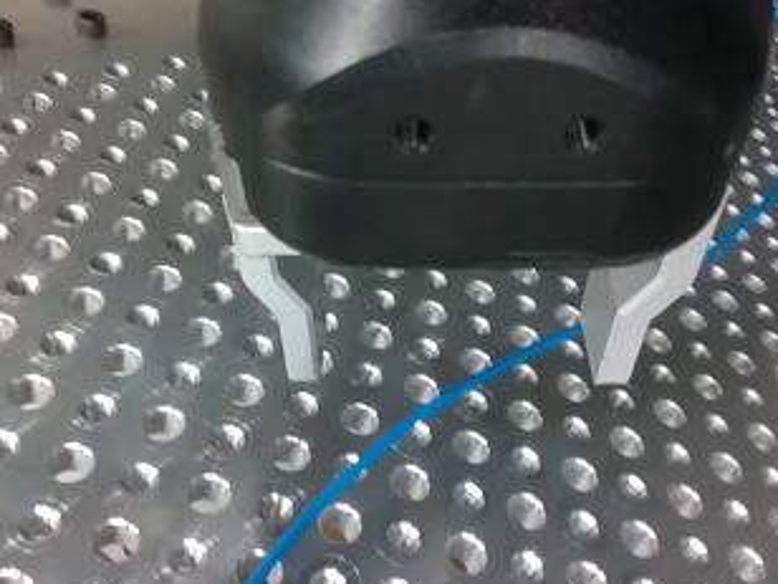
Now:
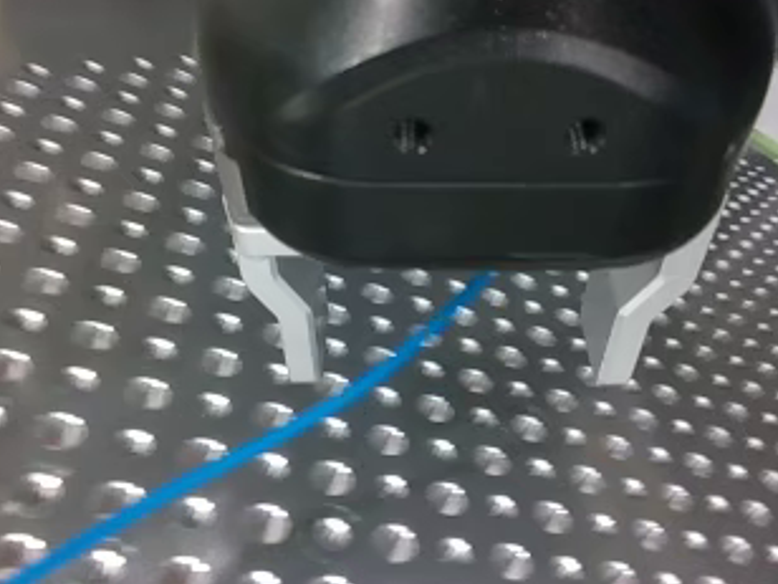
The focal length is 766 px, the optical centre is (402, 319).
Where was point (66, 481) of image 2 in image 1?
[439, 343]
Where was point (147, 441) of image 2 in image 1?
[484, 322]
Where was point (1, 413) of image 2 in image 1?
[391, 295]
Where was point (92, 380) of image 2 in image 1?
[442, 278]
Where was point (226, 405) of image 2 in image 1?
[532, 303]
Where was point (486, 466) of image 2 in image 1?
[732, 367]
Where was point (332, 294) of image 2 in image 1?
hidden
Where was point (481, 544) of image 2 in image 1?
[732, 422]
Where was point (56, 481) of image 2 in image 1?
[432, 343]
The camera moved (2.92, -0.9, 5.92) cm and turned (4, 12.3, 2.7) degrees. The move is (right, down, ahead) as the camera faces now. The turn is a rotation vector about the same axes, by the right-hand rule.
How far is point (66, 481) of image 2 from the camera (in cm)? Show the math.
In image 1: (439, 343)
Lens distortion: small
Without the rotation = (439, 343) rotated by (-4, -12.3, -2.7) degrees = (276, 400)
Disparity in x = 276 - 66 = 210 px
Pixels from centre = 276 - 402 = -126 px
Depth = (focal length · move right - pixels from centre · move ahead) / disparity = (766 · 2.92 - (-126) · 5.92) / 210 = (2236.72 - (-745.92)) / 210 = 2982.64 / 210 = 14.2 cm
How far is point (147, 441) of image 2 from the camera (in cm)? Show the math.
In image 1: (484, 322)
Lens distortion: small
Without the rotation = (484, 322) rotated by (-4, -12.3, -2.7) degrees = (320, 376)
Disparity in x = 320 - 147 = 173 px
Pixels from centre = 320 - 402 = -82 px
Depth = (focal length · move right - pixels from centre · move ahead) / disparity = (766 · 2.92 - (-82) · 5.92) / 173 = (2236.72 - (-485.44)) / 173 = 2722.16 / 173 = 15.7 cm
